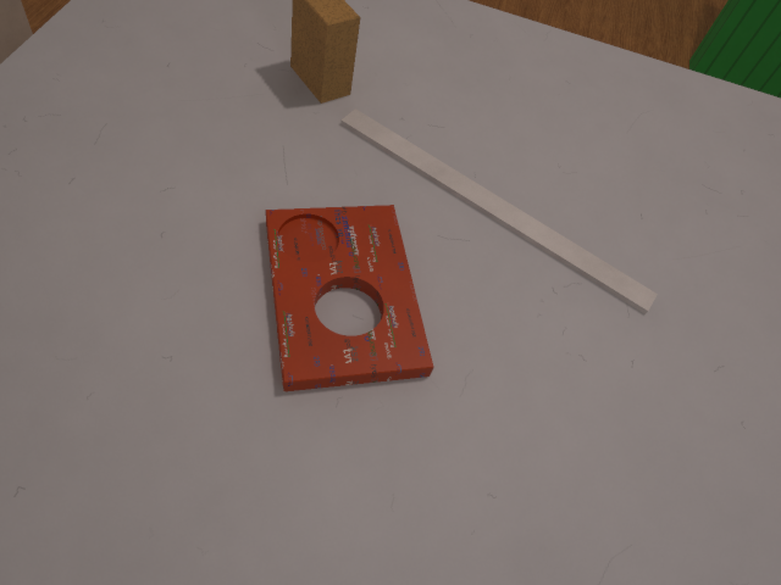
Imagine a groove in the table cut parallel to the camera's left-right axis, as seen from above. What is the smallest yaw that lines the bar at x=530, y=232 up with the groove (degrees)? 35 degrees
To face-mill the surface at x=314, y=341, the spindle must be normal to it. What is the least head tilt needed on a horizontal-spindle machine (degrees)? 90 degrees
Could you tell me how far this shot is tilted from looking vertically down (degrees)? 35 degrees
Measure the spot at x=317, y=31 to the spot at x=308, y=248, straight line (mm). 160 millimetres
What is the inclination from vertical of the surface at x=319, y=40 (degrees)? 0 degrees
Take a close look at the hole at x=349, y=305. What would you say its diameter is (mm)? 41 millimetres
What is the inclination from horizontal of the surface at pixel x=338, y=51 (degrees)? 90 degrees
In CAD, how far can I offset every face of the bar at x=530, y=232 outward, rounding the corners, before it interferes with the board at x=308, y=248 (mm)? 47 millimetres
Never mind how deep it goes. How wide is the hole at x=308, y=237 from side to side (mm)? 38 millimetres
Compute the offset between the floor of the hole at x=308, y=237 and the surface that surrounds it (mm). 4 millimetres
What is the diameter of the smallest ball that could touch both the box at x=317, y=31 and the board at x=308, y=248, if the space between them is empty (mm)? 112 millimetres
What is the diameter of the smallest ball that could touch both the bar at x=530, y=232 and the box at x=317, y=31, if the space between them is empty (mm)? 18 millimetres
